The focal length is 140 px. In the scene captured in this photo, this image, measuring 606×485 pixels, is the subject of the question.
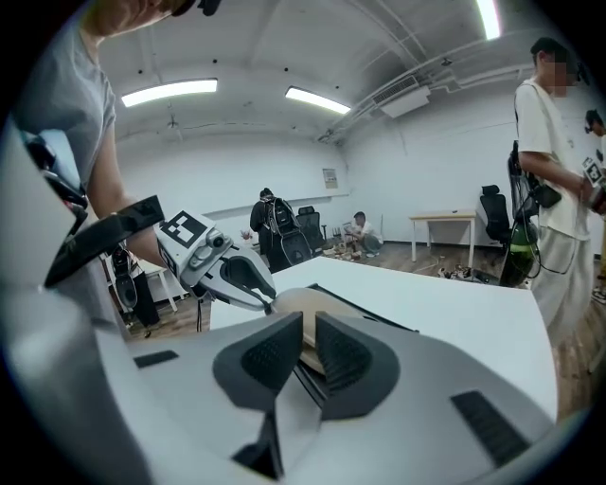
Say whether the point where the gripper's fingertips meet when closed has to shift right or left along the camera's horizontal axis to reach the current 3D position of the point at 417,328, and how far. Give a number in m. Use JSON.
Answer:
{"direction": "right", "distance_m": 0.235}

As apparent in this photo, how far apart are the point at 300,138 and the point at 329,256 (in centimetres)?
297.7

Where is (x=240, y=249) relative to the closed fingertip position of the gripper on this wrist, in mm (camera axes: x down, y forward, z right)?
(-38, 122, -107)

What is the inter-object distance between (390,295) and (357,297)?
0.096 meters

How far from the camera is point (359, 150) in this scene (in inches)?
130.82

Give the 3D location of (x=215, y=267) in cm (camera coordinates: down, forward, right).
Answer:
(3.9, 18.9, -13.6)

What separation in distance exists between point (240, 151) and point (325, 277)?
10.244 ft

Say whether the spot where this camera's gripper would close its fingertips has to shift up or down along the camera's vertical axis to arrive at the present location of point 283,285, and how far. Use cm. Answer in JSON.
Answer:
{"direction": "down", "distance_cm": 12.6}

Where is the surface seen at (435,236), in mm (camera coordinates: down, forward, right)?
(-93, 2318, 2570)

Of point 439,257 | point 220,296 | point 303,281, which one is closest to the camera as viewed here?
point 220,296

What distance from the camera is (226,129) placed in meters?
2.245

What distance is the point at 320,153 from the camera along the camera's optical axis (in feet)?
11.372

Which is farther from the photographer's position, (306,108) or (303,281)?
(306,108)

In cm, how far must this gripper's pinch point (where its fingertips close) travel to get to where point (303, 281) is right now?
46.9

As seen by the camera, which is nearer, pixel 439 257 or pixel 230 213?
pixel 439 257

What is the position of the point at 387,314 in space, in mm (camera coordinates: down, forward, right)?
(175, 296, 193)

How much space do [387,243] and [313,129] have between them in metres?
3.312

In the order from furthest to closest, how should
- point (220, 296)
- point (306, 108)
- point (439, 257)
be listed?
1. point (306, 108)
2. point (439, 257)
3. point (220, 296)

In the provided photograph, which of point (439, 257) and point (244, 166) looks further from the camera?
point (244, 166)

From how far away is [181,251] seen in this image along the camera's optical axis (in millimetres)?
150

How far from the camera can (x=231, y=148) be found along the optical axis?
7.873 ft

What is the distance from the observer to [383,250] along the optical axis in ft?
9.573

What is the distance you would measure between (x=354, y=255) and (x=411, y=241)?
4.639ft

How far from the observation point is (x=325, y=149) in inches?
139.10

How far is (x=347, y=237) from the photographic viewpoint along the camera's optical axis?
12.042 feet

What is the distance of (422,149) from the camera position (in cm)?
208.0

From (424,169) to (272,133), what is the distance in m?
3.356
